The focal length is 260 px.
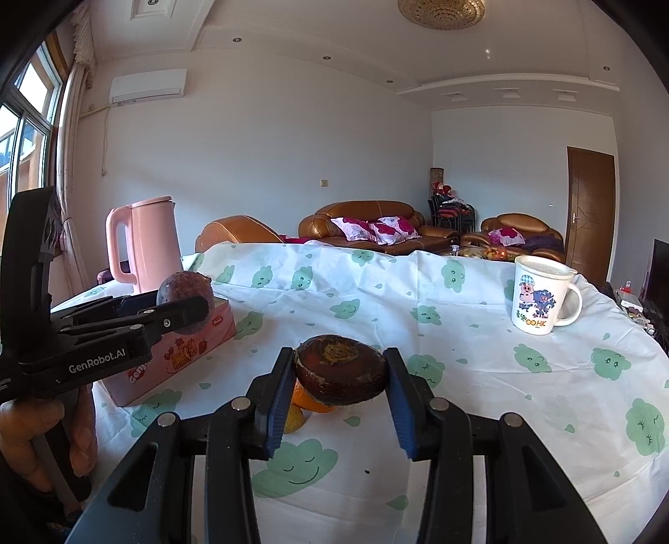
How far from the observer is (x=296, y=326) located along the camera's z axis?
34.7 centimetres

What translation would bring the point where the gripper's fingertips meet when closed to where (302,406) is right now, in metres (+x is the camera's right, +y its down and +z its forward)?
(-0.029, 0.056, 0.057)

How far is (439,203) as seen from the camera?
400.0 centimetres

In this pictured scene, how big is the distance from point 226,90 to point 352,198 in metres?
2.165

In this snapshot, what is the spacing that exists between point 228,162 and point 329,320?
255.6 centimetres

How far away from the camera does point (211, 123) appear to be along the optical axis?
6.515ft

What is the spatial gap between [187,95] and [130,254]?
2495mm

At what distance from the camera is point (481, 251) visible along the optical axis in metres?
2.116

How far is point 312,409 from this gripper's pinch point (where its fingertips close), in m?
0.083

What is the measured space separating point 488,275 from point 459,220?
12.612 ft

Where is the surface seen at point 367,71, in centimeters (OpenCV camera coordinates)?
(42.4, -309.0, 268.1)

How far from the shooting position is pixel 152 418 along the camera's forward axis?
170 millimetres

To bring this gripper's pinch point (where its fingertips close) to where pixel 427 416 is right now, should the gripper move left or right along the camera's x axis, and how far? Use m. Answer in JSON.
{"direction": "right", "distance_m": 0.028}

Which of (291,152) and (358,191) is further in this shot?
(358,191)

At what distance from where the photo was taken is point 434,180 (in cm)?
434.5

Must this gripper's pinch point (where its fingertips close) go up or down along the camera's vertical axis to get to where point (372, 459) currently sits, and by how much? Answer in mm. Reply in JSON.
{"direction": "down", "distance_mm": 85}

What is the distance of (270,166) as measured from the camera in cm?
253.9

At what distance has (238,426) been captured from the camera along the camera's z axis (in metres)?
0.067

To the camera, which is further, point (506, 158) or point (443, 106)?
point (443, 106)

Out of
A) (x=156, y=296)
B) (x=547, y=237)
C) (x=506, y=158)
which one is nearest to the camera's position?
(x=156, y=296)

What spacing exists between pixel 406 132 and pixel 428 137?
721mm

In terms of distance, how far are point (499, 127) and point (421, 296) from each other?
15.092ft

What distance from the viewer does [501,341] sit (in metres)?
0.284

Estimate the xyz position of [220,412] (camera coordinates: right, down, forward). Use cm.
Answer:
(-3.8, 4.0, 7.0)

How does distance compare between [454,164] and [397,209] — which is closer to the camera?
[397,209]

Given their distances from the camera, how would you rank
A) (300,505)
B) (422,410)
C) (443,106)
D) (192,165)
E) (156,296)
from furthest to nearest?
(443,106) → (192,165) → (156,296) → (300,505) → (422,410)

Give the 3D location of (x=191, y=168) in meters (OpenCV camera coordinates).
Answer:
(-1.433, -1.169, 2.020)
